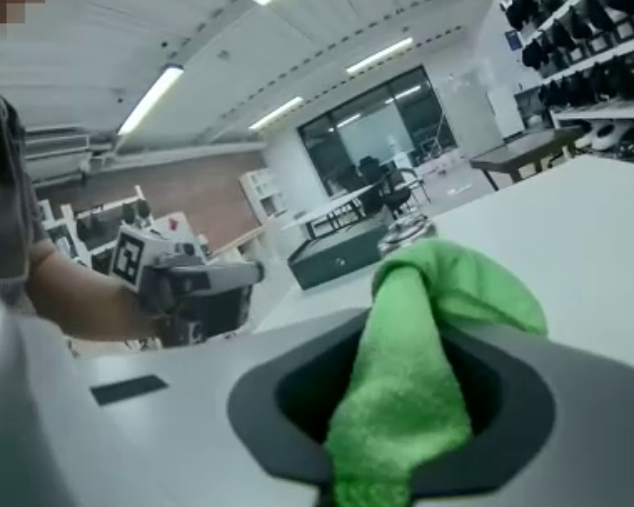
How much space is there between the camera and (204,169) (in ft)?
16.188

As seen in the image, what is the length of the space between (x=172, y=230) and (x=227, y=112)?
2.323 meters

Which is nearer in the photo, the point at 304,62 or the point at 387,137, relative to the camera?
the point at 304,62

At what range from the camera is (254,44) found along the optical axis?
99.15 inches

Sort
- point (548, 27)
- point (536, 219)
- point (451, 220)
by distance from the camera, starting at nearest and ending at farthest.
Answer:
1. point (536, 219)
2. point (451, 220)
3. point (548, 27)

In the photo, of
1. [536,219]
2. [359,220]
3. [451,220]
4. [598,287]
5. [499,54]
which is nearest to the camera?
[598,287]

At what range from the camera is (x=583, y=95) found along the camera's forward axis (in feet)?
2.889

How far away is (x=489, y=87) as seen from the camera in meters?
3.419

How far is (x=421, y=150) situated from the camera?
439.7 cm

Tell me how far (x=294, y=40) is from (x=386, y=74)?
2.275 metres

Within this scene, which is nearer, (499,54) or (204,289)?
(204,289)

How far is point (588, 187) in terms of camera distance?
265 mm

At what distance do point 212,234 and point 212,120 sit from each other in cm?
206.5

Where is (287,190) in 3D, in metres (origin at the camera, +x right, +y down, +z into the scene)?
(-0.730, -1.452, 6.051)

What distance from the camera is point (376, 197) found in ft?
8.873

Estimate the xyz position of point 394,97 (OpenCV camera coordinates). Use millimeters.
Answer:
(1398, -3050, 4153)

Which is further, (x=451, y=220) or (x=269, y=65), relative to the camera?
(x=269, y=65)

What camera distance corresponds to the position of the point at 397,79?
399.2 cm

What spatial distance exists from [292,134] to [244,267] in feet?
17.593

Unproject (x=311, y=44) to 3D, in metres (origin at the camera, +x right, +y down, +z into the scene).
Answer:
(-0.285, -2.922, 2.898)

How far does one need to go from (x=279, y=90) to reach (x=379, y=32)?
1.937 m

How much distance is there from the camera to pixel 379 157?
4.742m

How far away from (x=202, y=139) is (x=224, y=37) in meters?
2.858
